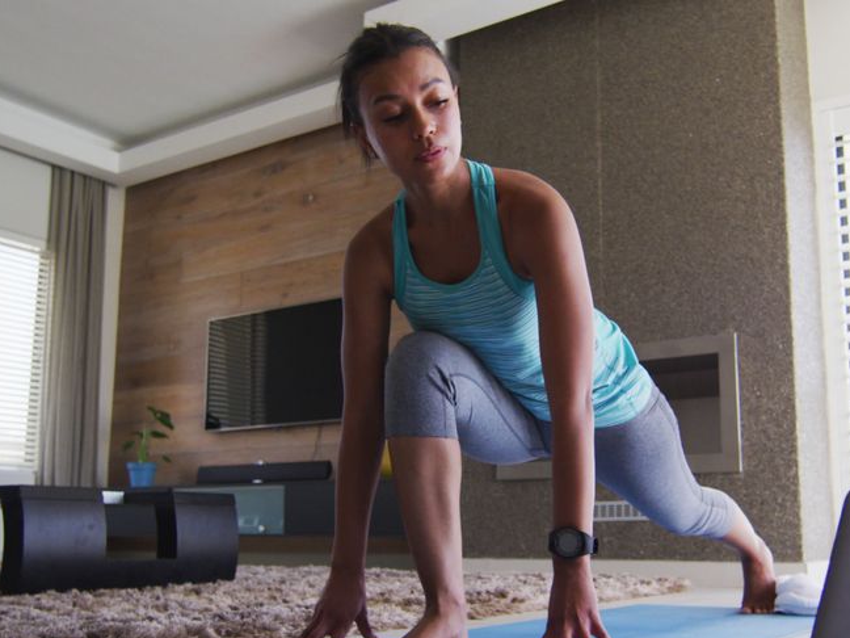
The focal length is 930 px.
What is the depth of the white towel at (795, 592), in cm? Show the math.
Endpoints: (775, 596), (821, 596)
True span ≈ 9.8 cm
Apparent span = 821 - 775 = 46 px
Depth = focal length * true span / apparent span = 930 * 9.8 / 46 = 198.1 cm
